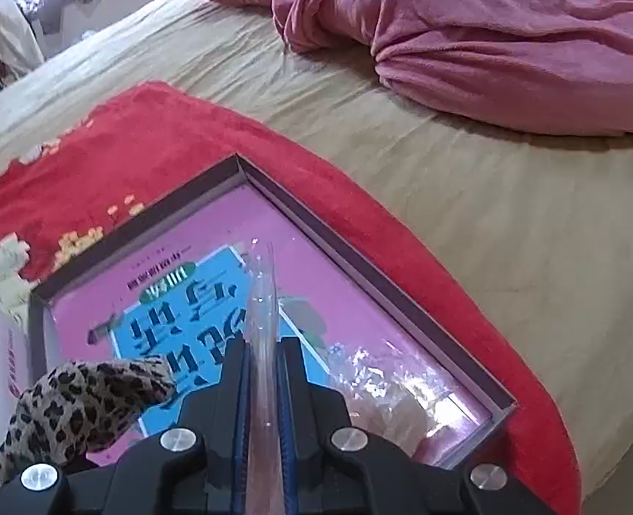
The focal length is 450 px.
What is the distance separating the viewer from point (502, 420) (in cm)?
17.1

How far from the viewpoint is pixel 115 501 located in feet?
0.20

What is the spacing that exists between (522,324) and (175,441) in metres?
0.21

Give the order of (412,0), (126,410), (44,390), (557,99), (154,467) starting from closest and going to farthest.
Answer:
(154,467), (44,390), (126,410), (557,99), (412,0)

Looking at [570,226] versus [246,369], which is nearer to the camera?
[246,369]

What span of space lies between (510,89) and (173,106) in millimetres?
442

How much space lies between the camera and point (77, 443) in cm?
13.7

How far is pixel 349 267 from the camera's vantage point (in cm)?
28.0

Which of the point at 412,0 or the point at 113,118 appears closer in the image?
the point at 412,0

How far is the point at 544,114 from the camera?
1.032 feet

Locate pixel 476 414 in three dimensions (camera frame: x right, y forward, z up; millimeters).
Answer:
(80, 201, -76)

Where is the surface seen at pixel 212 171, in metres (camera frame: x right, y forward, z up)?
(-0.089, 0.374, 0.073)

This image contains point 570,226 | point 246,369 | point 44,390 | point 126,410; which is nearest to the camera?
point 246,369

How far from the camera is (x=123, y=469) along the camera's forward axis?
0.07 metres

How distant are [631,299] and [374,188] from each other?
0.21 meters

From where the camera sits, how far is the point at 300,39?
54.5 cm

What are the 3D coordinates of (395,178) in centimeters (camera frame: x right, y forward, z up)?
(6.3, 34.8, 6.1)

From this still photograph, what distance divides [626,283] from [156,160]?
1.554 ft

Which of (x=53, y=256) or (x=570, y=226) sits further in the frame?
(x=53, y=256)

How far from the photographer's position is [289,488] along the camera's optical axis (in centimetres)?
7.3

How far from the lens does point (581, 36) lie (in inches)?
11.60

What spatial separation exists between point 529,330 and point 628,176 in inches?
6.46

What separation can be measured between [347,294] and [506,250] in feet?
0.35
